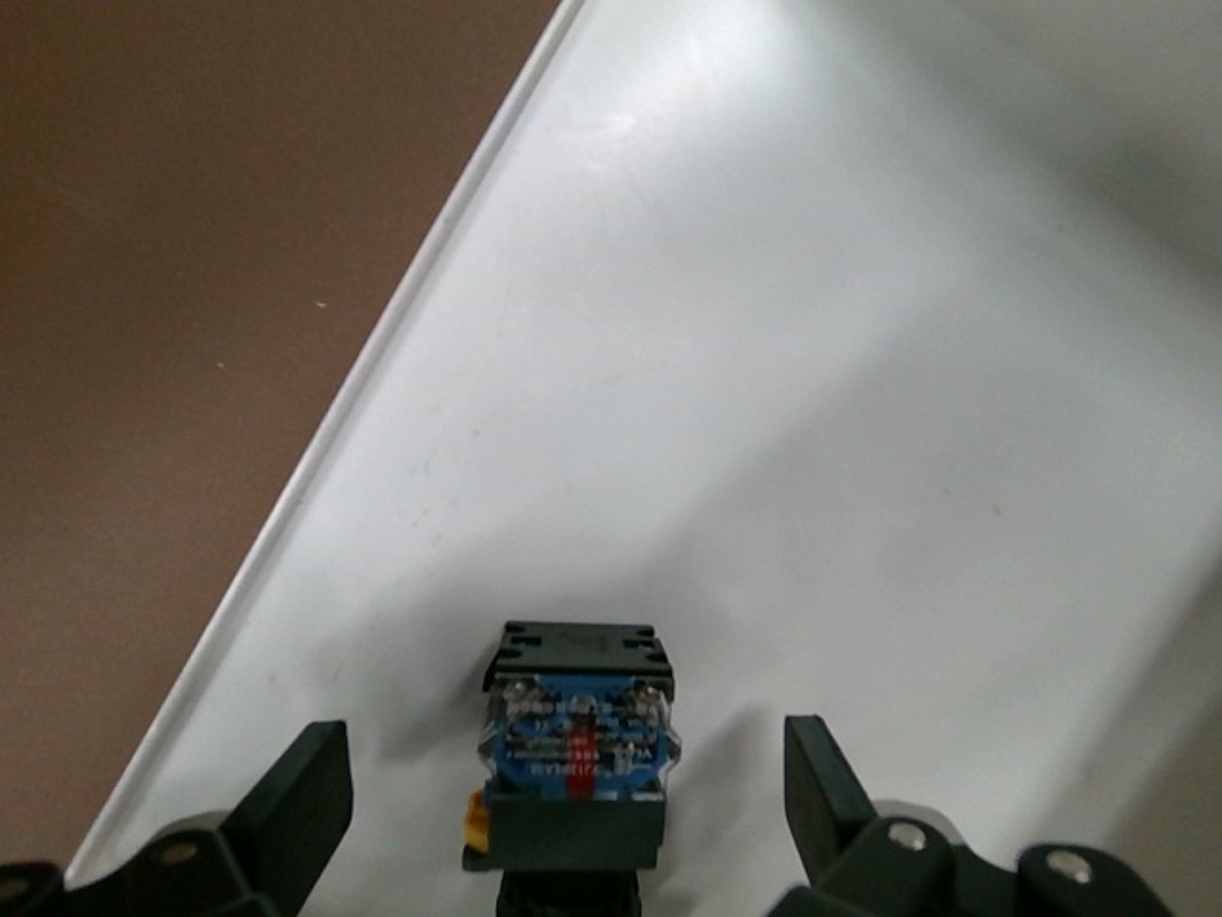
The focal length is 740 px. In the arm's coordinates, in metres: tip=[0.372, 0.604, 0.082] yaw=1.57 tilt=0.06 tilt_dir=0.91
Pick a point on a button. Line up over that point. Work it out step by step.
Button: at (575, 751)
Where the gripper would land: (566, 730)
Error right in the picture ≈ 0.002 m
Error up in the picture ≈ 0.011 m, ignoring height (the point only appears below the landing spot because of the viewpoint)
Picture right, in the arm's axes = (cos(yaw), sin(yaw)) = (cos(1.57), sin(1.57)) = (0.001, 1.000)
Picture up, in the arm's axes = (-sin(yaw), cos(yaw)) = (-1.000, 0.001)
Move = error right · picture right + error up · picture up = 0.002 · (0.001, 1.000) + 0.011 · (-1.000, 0.001) = (-0.011, 0.002) m
Target = tip + move = (0.372, 0.604) + (-0.011, 0.002) = (0.361, 0.606) m
Distance to move = √((-0.011)² + 0.002²) = 0.011 m
Already lined up (within 0.02 m)? 0.011 < 0.02, so yes
